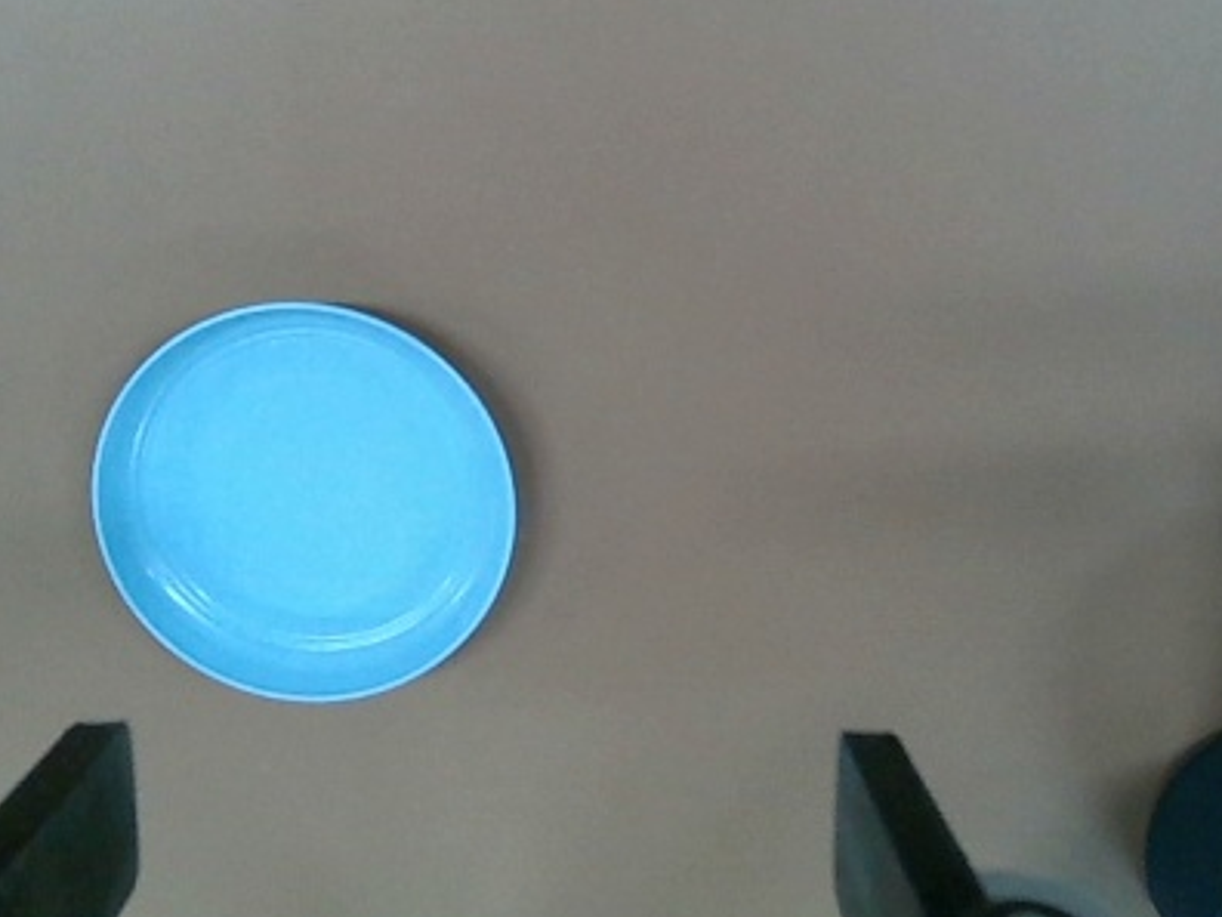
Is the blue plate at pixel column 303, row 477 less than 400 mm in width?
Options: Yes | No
Yes
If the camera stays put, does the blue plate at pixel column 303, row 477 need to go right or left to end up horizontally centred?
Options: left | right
right
